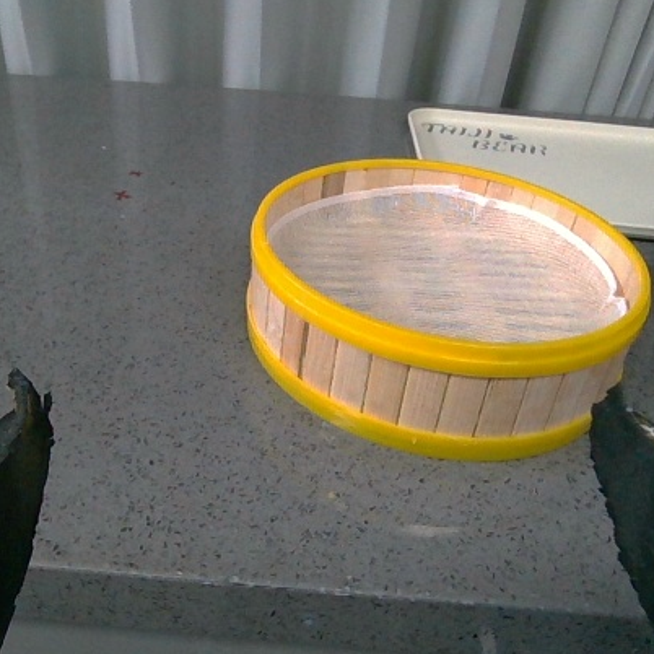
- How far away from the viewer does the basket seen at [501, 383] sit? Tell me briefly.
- The distance from the camera to the basket seen at [501, 383] is 286 mm.
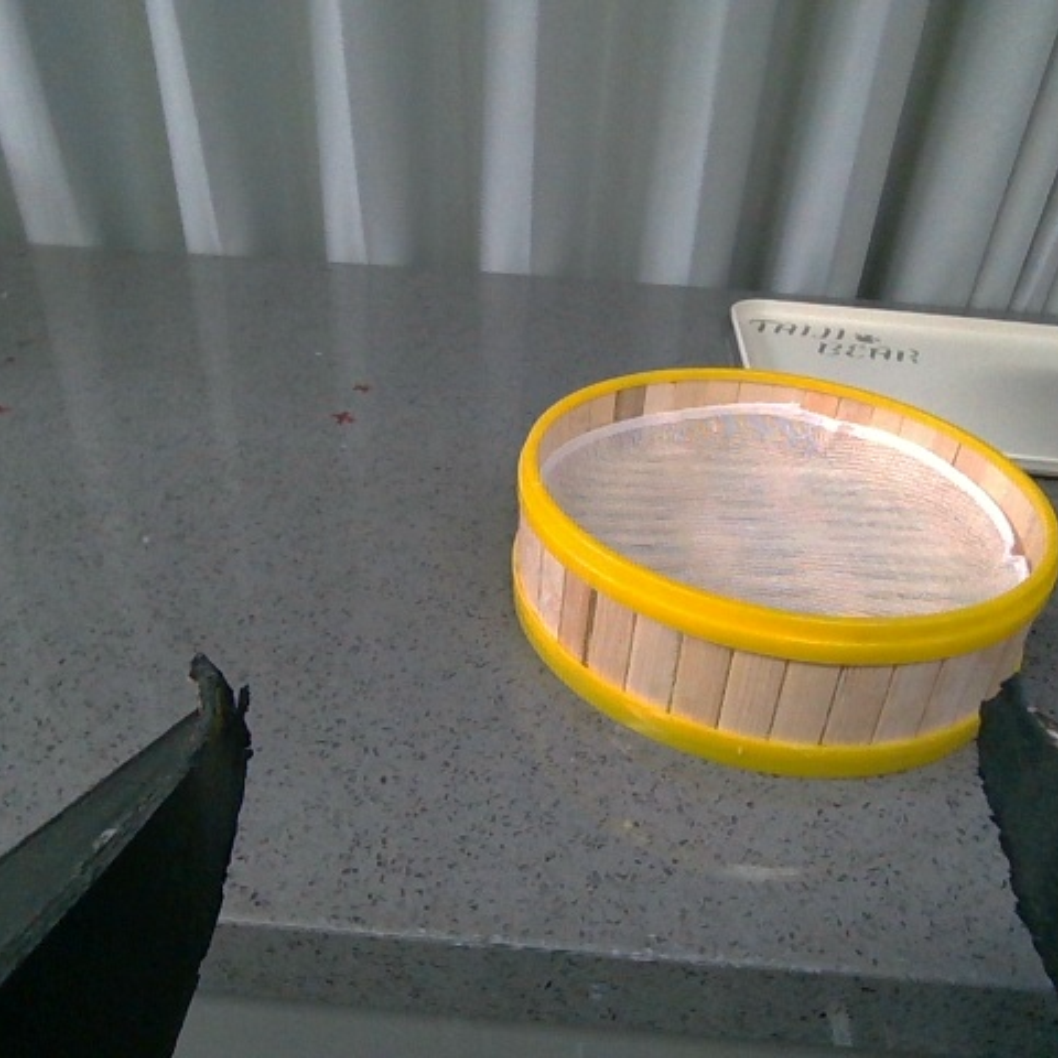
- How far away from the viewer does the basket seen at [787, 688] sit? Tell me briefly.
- The distance from the camera to the basket seen at [787, 688] is 291 mm.
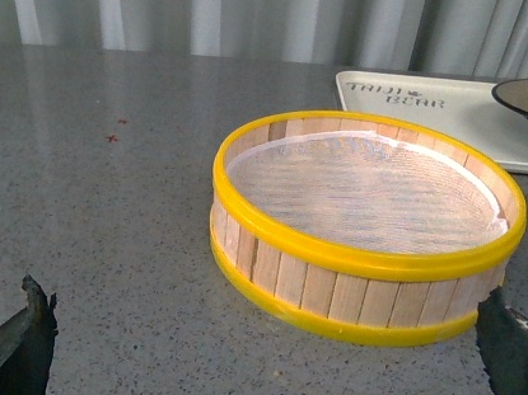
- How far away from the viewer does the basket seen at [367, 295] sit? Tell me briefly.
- The distance from the camera to the basket seen at [367, 295] is 292 mm.
